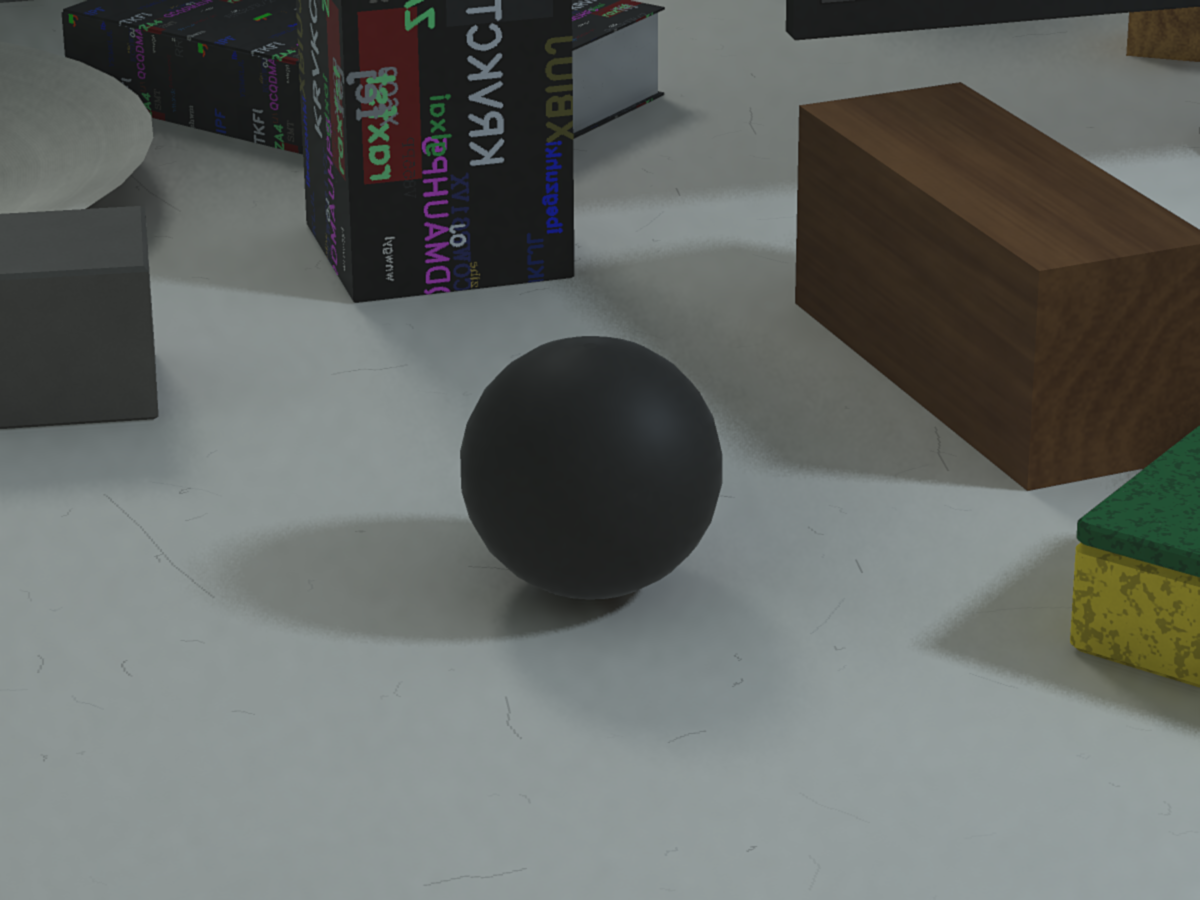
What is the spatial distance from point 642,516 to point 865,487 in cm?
11.3

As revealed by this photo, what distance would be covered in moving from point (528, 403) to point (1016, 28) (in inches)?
20.43

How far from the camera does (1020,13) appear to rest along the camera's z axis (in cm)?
103.5

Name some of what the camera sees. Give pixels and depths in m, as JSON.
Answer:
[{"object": "block", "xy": [1000, 281], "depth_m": 0.886}]

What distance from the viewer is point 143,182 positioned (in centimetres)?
111.7

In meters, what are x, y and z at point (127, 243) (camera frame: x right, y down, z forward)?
(-0.135, -0.059, 0.934)

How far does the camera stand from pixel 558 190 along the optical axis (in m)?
1.021

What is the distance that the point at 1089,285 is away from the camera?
34.37 inches

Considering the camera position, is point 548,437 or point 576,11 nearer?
point 548,437

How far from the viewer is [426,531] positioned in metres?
0.872

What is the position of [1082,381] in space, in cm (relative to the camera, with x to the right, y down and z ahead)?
(13.0, -1.9, 88.5)

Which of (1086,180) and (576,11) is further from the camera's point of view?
(576,11)

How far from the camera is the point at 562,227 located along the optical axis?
1026mm

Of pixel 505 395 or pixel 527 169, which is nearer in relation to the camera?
pixel 505 395

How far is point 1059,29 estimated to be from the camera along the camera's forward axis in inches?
49.82

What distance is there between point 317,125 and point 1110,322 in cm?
28.4

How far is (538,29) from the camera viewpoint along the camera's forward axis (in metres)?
0.997

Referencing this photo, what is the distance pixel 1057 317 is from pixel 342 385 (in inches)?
8.52
